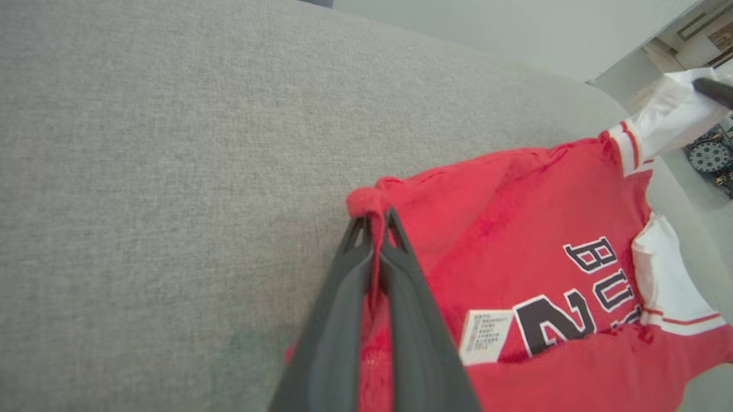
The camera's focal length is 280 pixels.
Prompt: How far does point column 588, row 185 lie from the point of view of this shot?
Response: 26 centimetres.

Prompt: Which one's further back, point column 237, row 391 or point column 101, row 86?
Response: Point column 101, row 86.

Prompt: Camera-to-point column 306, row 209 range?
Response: 16 centimetres.

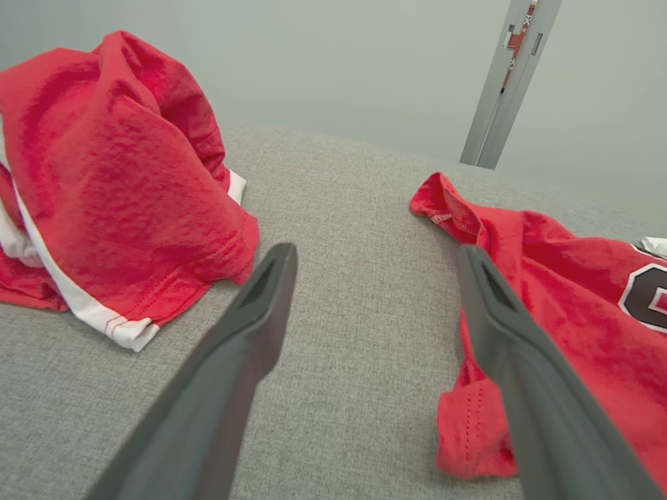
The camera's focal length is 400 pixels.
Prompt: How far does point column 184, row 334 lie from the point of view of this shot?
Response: 22 centimetres.

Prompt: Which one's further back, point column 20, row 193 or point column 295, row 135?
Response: Point column 295, row 135.

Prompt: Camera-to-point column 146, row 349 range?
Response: 21 centimetres.

